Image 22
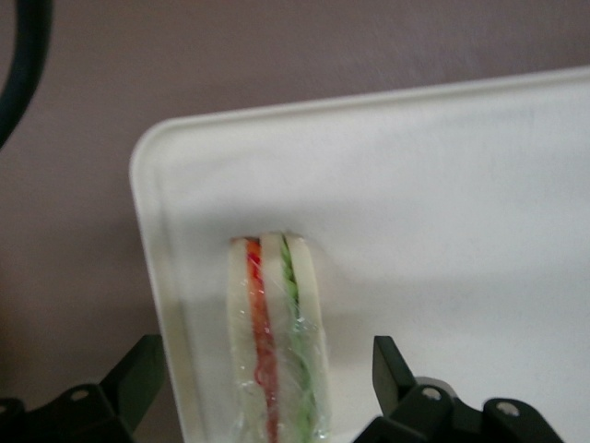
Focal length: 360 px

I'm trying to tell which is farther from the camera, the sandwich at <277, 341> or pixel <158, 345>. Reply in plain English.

Ranking the sandwich at <277, 341> and pixel <158, 345> by depth, the farther comes out as the sandwich at <277, 341>.

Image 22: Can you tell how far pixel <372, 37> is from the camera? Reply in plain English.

From the lens, pixel <372, 37> is about 7.8 inches away.

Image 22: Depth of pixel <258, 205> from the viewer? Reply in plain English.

The distance between the lens and pixel <258, 205> is 8.7 inches.

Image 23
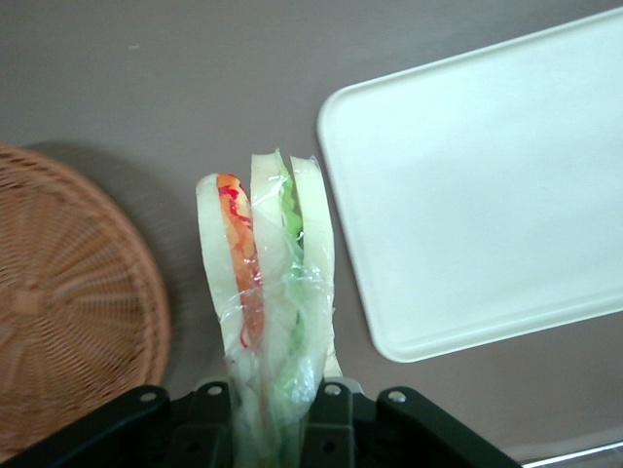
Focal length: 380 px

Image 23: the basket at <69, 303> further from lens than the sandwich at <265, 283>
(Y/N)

Y

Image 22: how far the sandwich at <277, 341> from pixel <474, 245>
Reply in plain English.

The direct distance between the sandwich at <277, 341> and pixel <474, 245> works out to 5.1 inches.

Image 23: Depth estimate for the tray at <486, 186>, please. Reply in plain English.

As far as I can tell, the tray at <486, 186> is 13.6 inches from the camera.

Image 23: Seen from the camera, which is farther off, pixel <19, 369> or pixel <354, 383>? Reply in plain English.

Comparing pixel <19, 369> with pixel <354, 383>, the object at greater depth is pixel <19, 369>.

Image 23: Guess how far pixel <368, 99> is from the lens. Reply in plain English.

Pixel <368, 99> lies at roughly 13.0 inches from the camera.

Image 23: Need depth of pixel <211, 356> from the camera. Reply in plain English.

Pixel <211, 356> is at a depth of 14.9 inches.

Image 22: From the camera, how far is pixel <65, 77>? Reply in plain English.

The z-distance from the camera to pixel <65, 77> is 8.5 inches.

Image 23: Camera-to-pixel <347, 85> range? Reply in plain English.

Pixel <347, 85> has a depth from the camera of 13.0 inches.

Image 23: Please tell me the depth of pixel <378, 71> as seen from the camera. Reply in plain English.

The depth of pixel <378, 71> is 12.9 inches.

